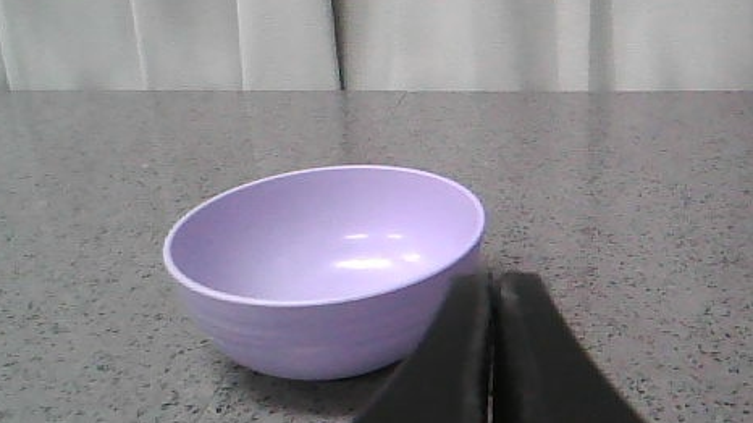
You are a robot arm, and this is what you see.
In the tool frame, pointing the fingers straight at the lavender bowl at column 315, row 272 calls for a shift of 3.2in left and 5.0in down.
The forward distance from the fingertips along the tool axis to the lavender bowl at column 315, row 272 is 9.1in.
